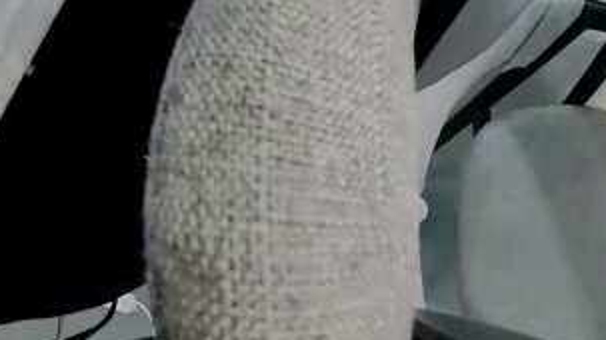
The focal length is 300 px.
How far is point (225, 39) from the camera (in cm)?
6.2
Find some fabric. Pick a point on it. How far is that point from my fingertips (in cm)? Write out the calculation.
Where the fingertips would meet: pixel (329, 300), depth ≈ 10.7 cm
Fabric: pixel (283, 167), depth ≈ 6.1 cm
Forward = object depth − fingertip depth = 6.1 − 10.7 = -4.6 cm
Right of the fingertips ≈ -0.6 cm
Down from the fingertips ≈ -5.1 cm
Total distance = √(forward² + right² + down²) = √((-4.6)² + (-0.6)² + (-5.1)²) = 6.9 cm
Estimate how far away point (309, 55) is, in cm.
6.6
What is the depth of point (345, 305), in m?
0.062
